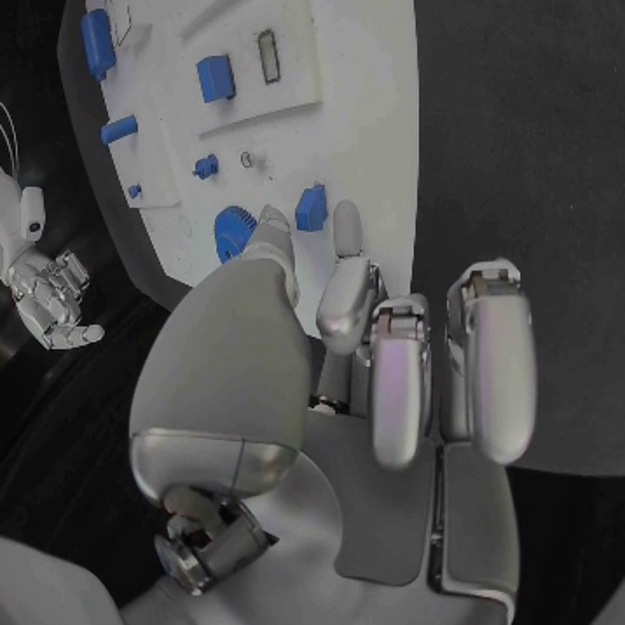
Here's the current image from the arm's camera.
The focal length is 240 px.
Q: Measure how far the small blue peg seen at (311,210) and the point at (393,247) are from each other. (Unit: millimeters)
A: Approximately 53 mm.
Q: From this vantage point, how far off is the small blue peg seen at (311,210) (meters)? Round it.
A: 0.13 m from the camera.
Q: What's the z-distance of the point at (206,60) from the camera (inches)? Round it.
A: 4 in.
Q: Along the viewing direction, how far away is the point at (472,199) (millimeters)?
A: That's 102 mm.
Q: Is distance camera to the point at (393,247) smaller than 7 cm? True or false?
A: false
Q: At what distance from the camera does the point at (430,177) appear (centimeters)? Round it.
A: 11 cm, roughly.
